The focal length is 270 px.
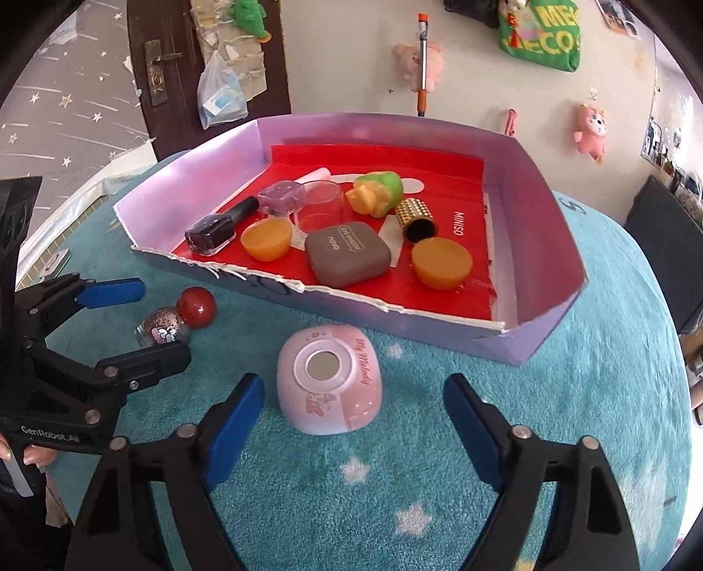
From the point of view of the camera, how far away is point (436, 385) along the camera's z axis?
0.123 metres

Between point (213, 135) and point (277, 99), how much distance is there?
0.436 metres

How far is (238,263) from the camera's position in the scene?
0.183 m

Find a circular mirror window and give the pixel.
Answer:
(323, 366)

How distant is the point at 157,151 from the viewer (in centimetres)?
59.4

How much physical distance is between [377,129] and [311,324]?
22.6 cm

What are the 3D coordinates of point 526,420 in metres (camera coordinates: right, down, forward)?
(0.087, 0.058, 0.105)

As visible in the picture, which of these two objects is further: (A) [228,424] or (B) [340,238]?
(B) [340,238]

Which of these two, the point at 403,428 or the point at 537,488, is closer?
the point at 537,488

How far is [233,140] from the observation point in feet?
0.833

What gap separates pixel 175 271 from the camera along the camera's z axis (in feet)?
0.580

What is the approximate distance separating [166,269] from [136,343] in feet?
0.226

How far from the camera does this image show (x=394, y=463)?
101 mm

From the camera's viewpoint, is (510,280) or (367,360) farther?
(510,280)

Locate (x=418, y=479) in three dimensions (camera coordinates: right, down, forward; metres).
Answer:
(0.028, 0.075, 0.095)

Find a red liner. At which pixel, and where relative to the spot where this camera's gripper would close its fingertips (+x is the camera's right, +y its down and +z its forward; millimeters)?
[463, 194], offset (106, -143, 100)

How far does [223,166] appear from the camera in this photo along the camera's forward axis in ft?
0.846

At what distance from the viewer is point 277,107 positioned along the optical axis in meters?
1.016

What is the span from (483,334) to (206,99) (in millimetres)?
1021
